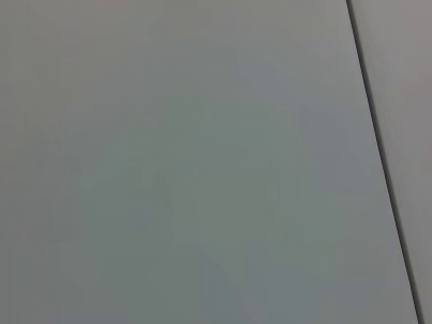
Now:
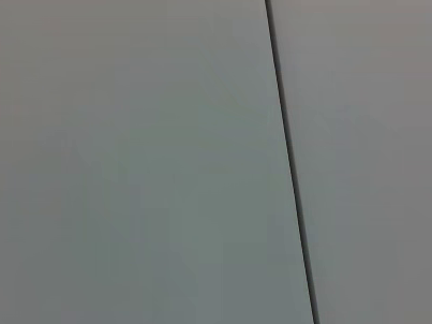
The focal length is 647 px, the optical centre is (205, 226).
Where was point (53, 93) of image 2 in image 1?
[175, 194]
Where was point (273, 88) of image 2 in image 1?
[382, 178]
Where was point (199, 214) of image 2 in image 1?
[317, 303]
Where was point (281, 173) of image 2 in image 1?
[395, 260]
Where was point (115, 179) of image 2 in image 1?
[234, 272]
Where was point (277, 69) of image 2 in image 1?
[384, 159]
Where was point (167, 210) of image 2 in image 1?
[286, 301]
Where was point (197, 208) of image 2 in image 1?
[315, 298]
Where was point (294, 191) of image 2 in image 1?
[409, 278]
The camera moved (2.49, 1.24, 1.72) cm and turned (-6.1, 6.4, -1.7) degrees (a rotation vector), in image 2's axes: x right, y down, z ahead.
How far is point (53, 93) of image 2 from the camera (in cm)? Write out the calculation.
Same point in image 1: (175, 194)
Lens distortion: small
Without the rotation = (175, 194) rotated by (6.1, -6.4, 1.7) degrees = (103, 121)
Shift in x = 103 − 53 = 50 px
Pixels from centre = 103 − 205 = -102 px
Depth = (focal length × move right − pixels from centre × move ahead) / shift = (647 × 2.49 − (-102) × 1.72) / 50 = (1611.03 − (-175.44)) / 50 = 1786.47 / 50 = 35.7 cm
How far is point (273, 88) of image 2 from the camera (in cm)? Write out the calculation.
Same point in image 1: (382, 178)
Lens distortion: small
Without the rotation = (382, 178) rotated by (6.1, -6.4, 1.7) degrees = (310, 114)
Shift in x = 310 − 273 = 37 px
Pixels from centre = 310 − 205 = 105 px
Depth = (focal length × move right − pixels from centre × move ahead) / shift = (647 × 2.49 − 105 × 1.72) / 37 = (1611.03 − 180.6) / 37 = 1430.43 / 37 = 38.7 cm
